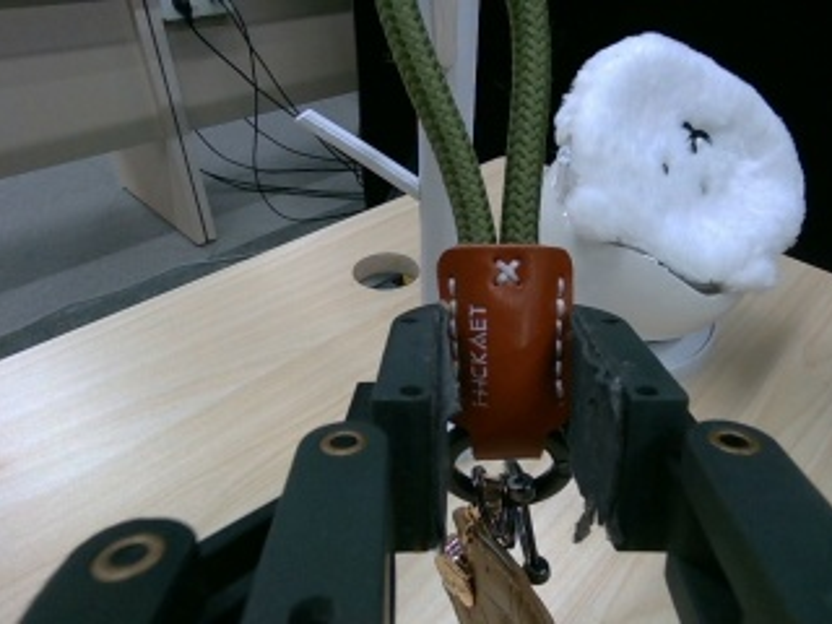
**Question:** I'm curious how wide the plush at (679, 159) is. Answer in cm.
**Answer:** approximately 14.4 cm

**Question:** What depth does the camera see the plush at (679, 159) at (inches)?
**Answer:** approximately 11.7 in

